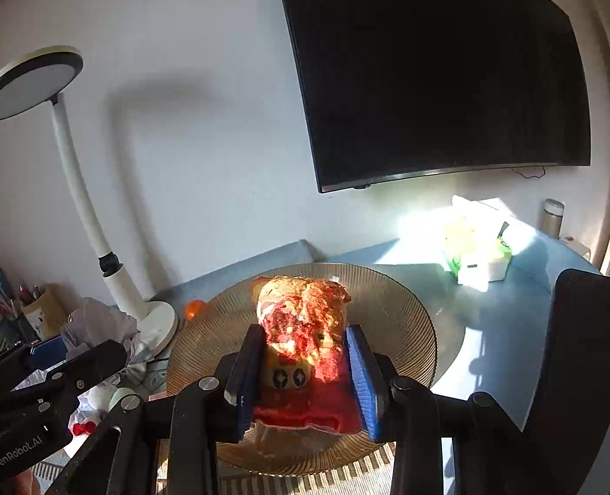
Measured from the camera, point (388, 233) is 536 millimeters away.
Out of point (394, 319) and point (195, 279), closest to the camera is point (394, 319).
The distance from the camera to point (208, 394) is 67 millimeters.
